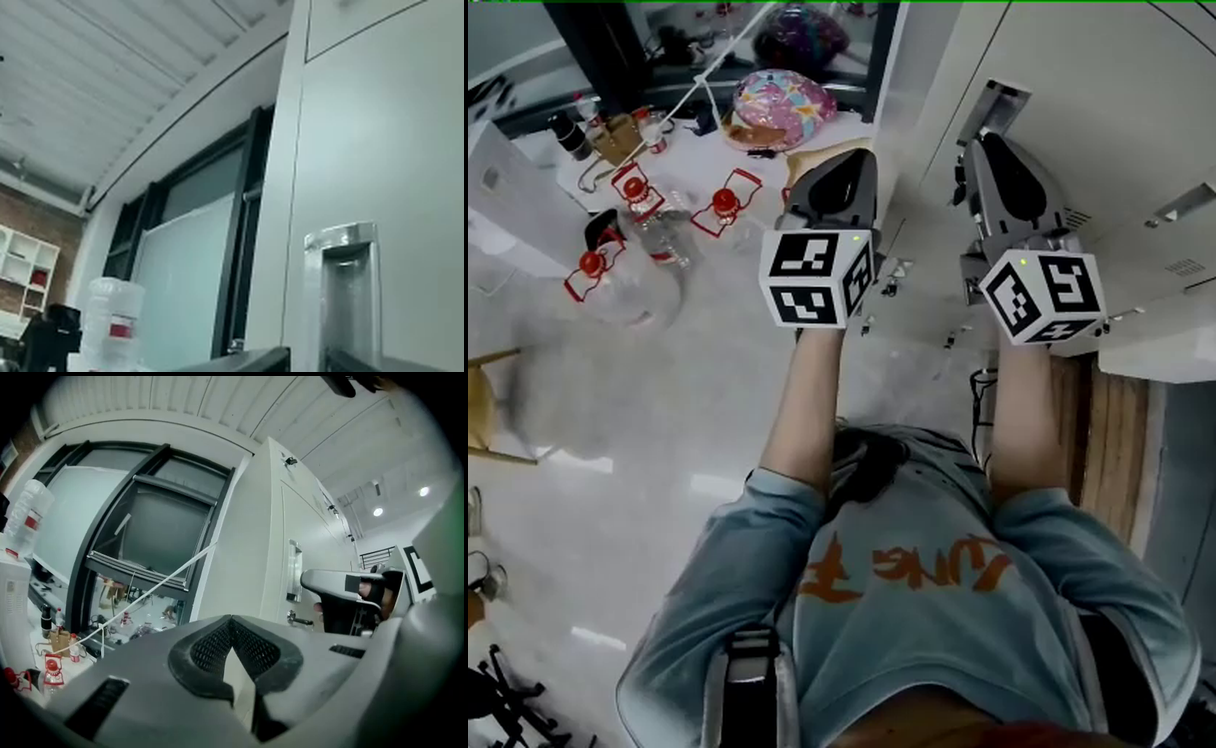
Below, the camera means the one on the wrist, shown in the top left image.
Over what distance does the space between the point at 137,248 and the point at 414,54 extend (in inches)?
109.57

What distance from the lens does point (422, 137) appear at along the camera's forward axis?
0.110 meters

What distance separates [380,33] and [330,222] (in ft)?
0.513

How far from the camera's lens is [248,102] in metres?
1.852

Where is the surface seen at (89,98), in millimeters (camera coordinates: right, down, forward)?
(-1358, -818, 2465)

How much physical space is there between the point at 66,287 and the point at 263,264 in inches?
172.10

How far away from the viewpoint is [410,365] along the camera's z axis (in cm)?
8.0

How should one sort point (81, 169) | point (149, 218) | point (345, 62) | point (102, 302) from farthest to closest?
point (81, 169)
point (149, 218)
point (102, 302)
point (345, 62)

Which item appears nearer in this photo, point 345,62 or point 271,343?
point 271,343

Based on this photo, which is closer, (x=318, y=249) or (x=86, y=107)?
(x=318, y=249)

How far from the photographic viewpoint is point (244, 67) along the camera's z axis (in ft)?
5.524

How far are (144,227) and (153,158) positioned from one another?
688 mm

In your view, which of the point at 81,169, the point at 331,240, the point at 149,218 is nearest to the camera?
the point at 331,240

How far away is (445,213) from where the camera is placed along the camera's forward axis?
87mm

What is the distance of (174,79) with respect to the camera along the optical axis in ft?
7.105

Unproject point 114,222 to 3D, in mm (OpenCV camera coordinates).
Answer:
(-1538, 440, 3454)

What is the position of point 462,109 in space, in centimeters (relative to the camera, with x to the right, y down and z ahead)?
(11.0, -4.2, 9.7)

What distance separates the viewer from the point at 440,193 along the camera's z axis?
0.092 meters

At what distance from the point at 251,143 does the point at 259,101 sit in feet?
1.206

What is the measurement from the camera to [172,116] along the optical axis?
225.7 cm

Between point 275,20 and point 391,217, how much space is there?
175.7 cm

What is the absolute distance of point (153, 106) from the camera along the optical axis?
2462 millimetres

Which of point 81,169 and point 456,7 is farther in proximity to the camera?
point 81,169
